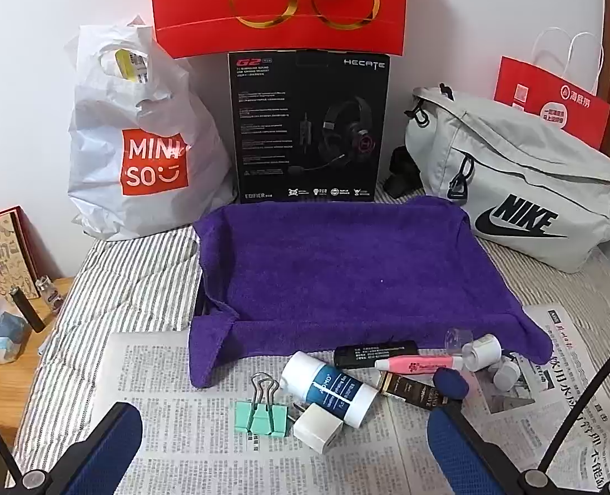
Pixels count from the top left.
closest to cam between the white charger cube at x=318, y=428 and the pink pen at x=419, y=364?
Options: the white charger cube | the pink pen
the white charger cube
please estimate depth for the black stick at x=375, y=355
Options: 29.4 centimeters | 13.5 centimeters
29.4 centimeters
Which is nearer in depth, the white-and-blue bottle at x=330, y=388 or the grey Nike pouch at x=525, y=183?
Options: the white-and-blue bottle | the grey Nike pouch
the white-and-blue bottle
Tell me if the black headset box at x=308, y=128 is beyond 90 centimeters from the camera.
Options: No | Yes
No
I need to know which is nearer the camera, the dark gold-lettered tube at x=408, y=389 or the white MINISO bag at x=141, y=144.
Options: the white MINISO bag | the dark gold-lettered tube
the dark gold-lettered tube
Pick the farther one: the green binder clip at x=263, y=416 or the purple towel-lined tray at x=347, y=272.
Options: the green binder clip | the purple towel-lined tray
the purple towel-lined tray
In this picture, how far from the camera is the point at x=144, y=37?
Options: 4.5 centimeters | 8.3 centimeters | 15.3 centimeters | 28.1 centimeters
28.1 centimeters
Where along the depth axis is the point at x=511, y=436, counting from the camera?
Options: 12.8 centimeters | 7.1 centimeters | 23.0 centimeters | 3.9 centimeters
23.0 centimeters
